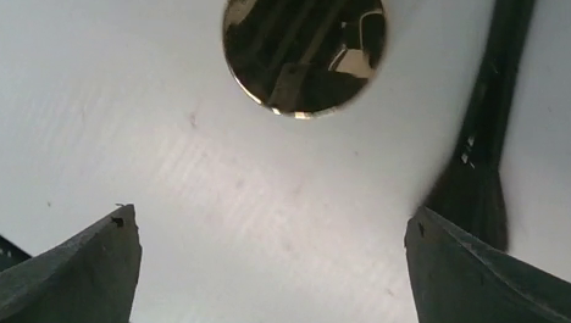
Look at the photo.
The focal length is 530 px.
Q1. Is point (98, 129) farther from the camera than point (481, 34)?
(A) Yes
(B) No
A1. (A) Yes

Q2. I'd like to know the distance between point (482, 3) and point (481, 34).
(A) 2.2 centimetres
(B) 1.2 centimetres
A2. (B) 1.2 centimetres

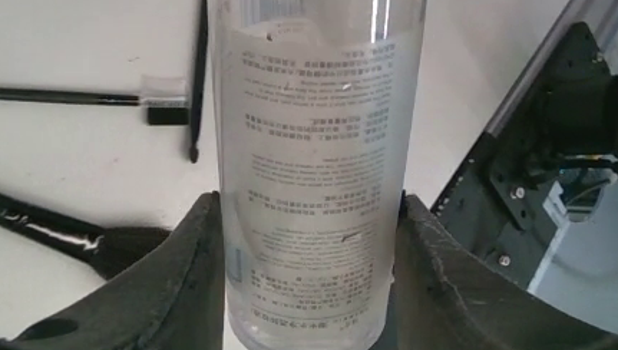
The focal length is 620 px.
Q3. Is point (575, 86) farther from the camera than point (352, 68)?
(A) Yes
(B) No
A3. (A) Yes

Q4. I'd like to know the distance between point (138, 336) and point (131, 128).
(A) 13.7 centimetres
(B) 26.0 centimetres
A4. (B) 26.0 centimetres

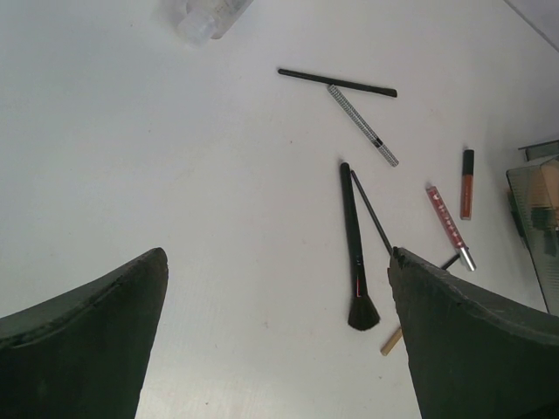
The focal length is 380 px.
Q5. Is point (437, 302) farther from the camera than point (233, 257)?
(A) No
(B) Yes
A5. (A) No

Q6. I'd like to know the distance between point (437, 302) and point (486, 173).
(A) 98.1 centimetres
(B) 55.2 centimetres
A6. (B) 55.2 centimetres

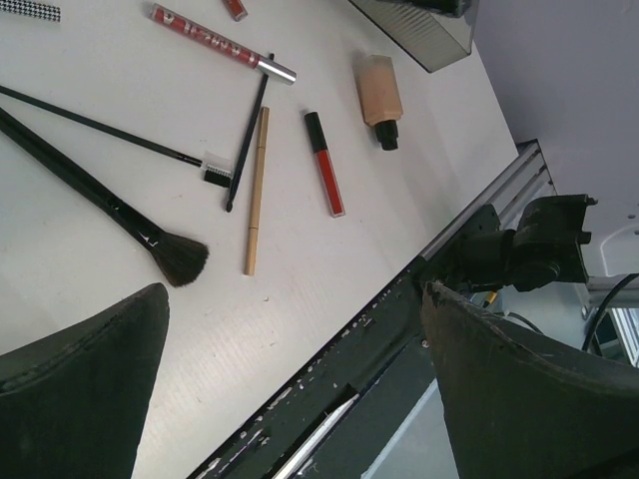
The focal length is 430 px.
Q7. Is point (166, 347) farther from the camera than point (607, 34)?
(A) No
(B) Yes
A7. (A) No

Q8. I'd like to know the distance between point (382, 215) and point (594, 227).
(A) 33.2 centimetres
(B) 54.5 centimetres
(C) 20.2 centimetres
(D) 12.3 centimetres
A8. (C) 20.2 centimetres

